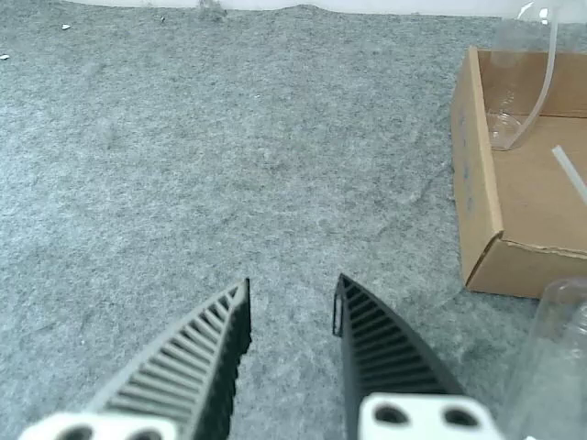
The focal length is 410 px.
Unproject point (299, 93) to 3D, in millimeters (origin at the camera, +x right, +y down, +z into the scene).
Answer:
(6, -106, 334)

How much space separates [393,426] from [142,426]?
0.042 meters

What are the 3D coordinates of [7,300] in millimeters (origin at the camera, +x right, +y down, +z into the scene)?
(-161, 44, 235)

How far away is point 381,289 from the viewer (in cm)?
22.4

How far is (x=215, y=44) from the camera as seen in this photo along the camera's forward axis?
388 millimetres

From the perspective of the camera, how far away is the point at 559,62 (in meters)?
0.263

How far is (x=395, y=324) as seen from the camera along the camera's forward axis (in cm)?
10.4

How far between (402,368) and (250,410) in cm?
12.2

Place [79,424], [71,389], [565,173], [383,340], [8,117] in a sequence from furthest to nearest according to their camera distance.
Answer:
[8,117], [565,173], [71,389], [383,340], [79,424]

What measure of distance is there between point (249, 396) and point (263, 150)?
16.8cm

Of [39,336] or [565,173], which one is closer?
[39,336]

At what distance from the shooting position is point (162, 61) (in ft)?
1.234

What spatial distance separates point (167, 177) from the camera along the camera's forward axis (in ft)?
0.940

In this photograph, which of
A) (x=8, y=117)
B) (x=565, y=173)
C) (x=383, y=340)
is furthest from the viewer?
(x=8, y=117)

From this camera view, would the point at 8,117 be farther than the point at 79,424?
Yes

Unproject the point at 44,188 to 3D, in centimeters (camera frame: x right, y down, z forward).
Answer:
(-17.2, -2.4, 28.7)

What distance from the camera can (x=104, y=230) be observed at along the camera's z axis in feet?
0.856

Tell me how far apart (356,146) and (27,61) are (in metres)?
0.327

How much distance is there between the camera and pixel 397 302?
8.60 inches

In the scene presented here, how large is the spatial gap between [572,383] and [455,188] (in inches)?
4.79

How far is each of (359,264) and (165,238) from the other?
118 millimetres

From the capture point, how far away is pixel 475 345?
7.95 inches

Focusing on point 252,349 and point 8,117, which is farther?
point 8,117
